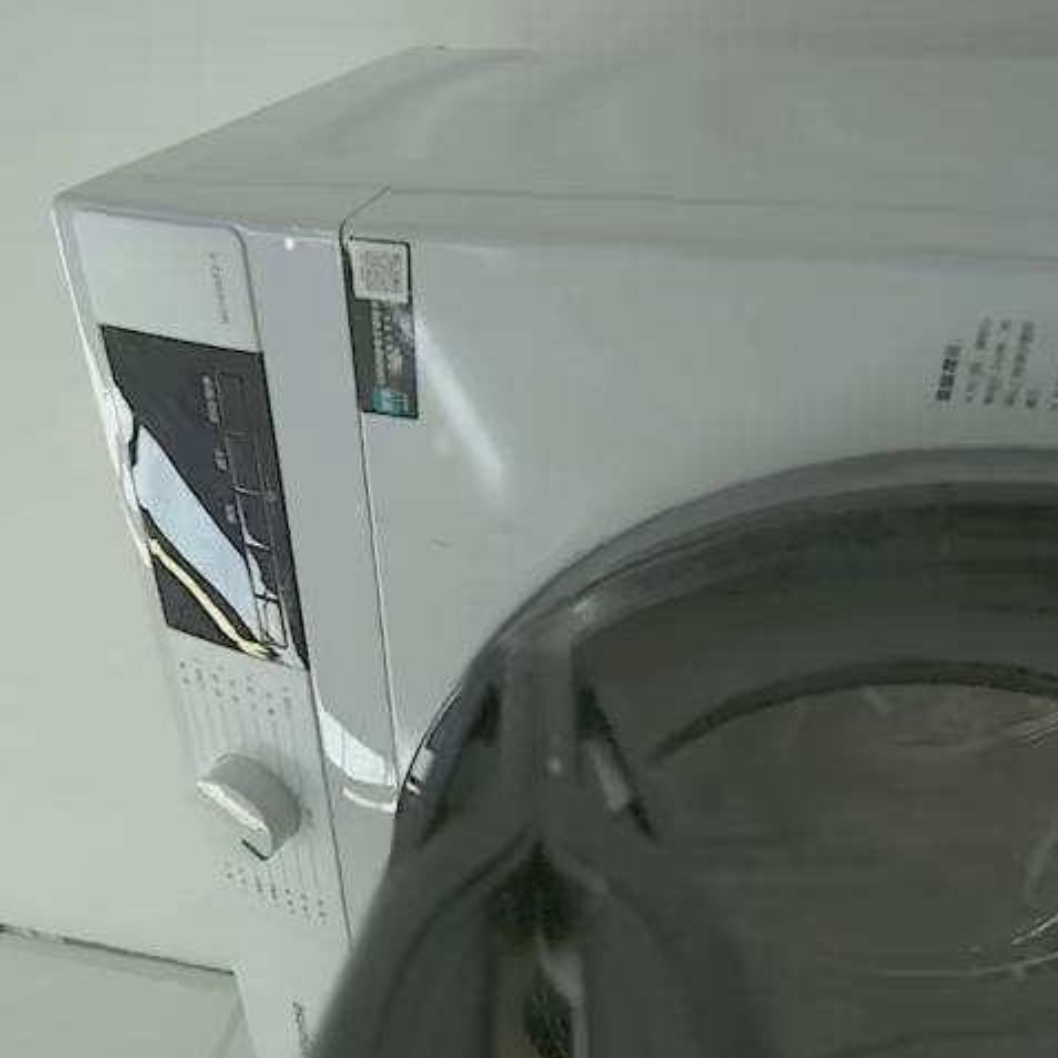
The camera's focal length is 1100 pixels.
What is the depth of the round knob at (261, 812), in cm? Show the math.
True size ~ 5.4 cm
Edges: (212, 763), (289, 839)
Size in the image = sqrt((289 - 212)**2 + (839 - 763)**2) = 108 px
Distance from the camera = focal length * true size / size in the image = 1100 * 5.4 / 108 = 55.0 cm
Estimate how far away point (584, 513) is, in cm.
40.8
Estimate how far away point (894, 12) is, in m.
0.821
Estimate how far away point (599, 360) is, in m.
0.373
